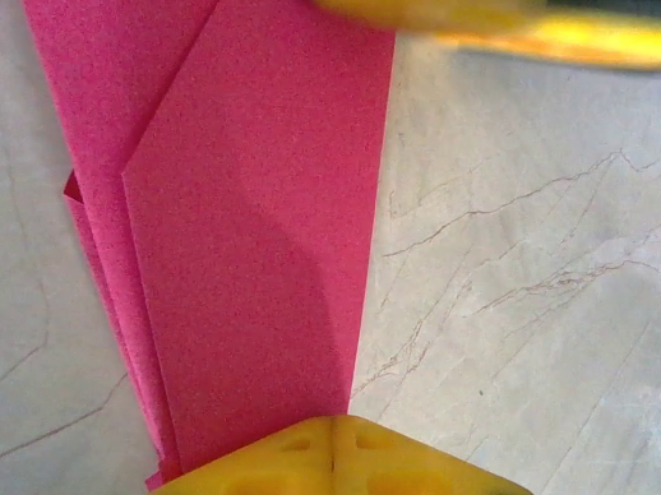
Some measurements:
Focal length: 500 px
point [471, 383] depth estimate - 12.2 cm
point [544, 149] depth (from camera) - 13.2 cm
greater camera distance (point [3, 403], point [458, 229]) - point [458, 229]
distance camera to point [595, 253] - 15.6 cm
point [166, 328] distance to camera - 7.0 cm
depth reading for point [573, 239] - 14.6 cm
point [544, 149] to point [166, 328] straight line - 10.8 cm
